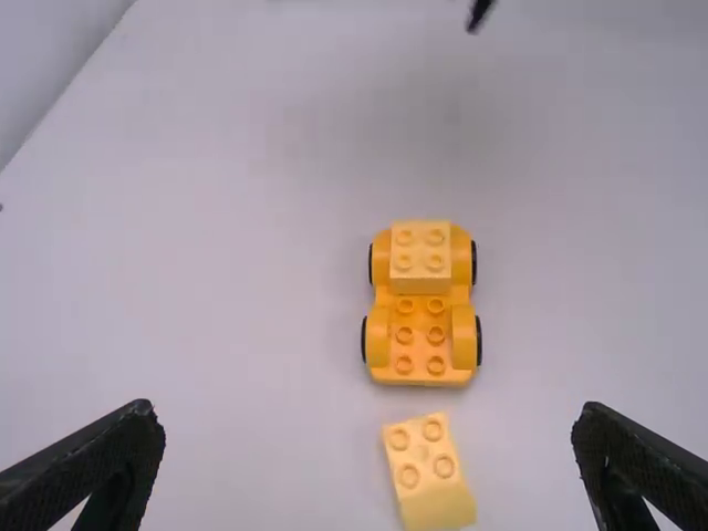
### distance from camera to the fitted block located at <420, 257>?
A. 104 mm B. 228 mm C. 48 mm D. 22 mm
B

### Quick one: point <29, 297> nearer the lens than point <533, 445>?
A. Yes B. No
B

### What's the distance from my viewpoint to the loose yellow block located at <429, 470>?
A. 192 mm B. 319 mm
A

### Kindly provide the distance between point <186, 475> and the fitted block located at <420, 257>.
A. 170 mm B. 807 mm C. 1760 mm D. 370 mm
A

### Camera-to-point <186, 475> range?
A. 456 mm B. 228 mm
B

